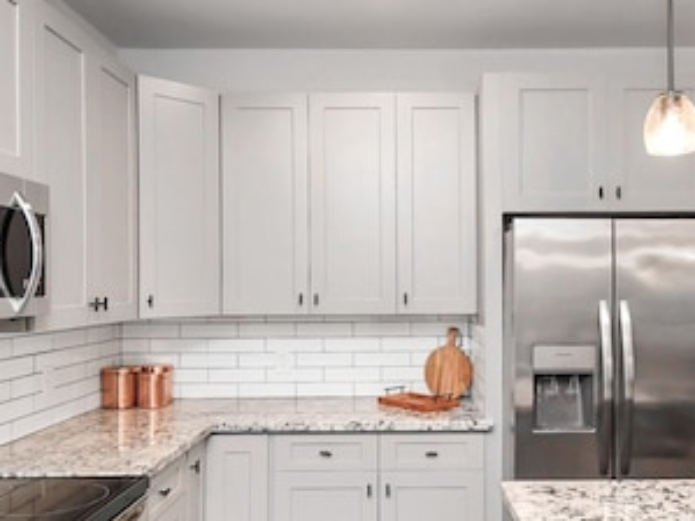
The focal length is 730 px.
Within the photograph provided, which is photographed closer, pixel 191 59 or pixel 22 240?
pixel 22 240

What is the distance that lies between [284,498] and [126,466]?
956mm

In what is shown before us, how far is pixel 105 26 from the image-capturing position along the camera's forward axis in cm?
345

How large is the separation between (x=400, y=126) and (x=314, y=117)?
15.9 inches

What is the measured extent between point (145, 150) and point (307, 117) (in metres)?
0.74

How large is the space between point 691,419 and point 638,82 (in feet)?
4.74

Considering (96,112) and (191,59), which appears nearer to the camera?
(96,112)

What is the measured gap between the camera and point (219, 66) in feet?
12.2

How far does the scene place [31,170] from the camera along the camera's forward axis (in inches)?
86.1

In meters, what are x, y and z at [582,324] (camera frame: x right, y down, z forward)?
(0.94, 0.25, 2.83)

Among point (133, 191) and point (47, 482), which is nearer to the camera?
point (47, 482)

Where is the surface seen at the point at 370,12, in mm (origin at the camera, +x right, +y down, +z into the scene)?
(107, -1057, 3141)

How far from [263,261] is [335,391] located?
77 centimetres

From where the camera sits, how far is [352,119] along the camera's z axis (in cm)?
342

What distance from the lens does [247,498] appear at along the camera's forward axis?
3.10m

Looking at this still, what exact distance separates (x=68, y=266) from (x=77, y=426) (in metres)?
0.79

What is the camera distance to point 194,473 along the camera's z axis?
295 cm

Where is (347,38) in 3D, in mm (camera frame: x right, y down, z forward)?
(9, -1049, 3483)

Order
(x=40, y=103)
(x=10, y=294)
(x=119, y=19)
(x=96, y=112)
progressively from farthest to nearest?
(x=119, y=19) → (x=96, y=112) → (x=40, y=103) → (x=10, y=294)

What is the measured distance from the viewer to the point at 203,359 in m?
3.68

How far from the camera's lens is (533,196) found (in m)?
3.13

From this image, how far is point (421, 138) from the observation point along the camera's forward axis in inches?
133

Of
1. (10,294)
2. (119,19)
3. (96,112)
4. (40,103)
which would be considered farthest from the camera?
(119,19)
